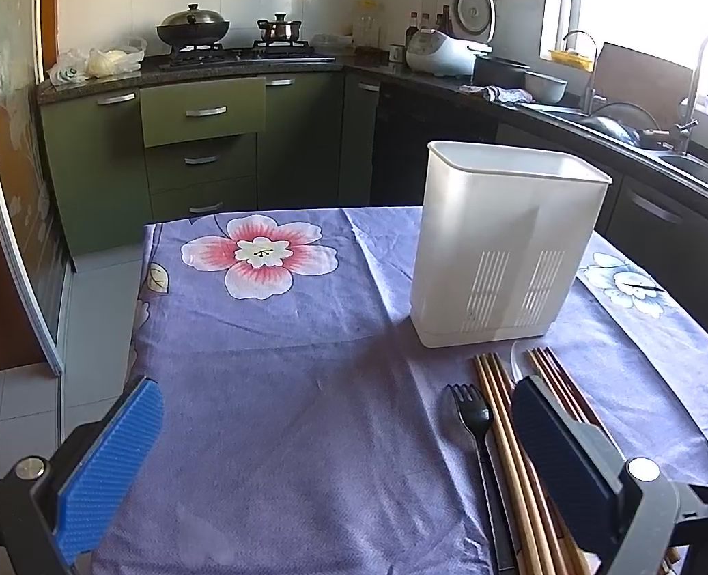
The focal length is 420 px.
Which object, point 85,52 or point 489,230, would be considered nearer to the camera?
point 489,230

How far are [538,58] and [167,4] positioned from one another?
1707 mm

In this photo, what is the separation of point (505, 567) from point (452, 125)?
120.9cm

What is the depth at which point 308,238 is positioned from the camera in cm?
48.3

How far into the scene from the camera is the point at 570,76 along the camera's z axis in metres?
1.296

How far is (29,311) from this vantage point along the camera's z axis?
0.939 m

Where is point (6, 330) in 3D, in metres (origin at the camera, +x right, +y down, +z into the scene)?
(-1.074, 0.154, 0.971)

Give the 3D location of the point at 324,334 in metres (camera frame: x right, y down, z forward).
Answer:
(-0.024, 0.039, 0.351)

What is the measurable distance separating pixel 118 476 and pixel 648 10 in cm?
177.2

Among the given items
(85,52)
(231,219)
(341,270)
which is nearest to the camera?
(341,270)

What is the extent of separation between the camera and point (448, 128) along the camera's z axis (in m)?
1.202

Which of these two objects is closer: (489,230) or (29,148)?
(489,230)

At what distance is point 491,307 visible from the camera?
0.326 metres

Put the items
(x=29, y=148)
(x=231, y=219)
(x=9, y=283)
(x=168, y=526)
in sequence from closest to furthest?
(x=168, y=526), (x=231, y=219), (x=9, y=283), (x=29, y=148)

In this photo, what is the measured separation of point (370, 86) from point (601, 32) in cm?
98.0

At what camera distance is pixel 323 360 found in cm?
32.6

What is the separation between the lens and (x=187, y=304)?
1.202ft

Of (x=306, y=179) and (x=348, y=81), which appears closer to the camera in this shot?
(x=348, y=81)

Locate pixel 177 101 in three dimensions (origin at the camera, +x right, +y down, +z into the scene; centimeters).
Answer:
(-62.4, -65.5, 129.0)

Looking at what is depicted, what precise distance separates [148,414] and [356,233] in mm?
415

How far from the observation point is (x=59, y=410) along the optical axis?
39.03 inches

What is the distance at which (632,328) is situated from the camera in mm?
381

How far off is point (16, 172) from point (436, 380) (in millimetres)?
1314
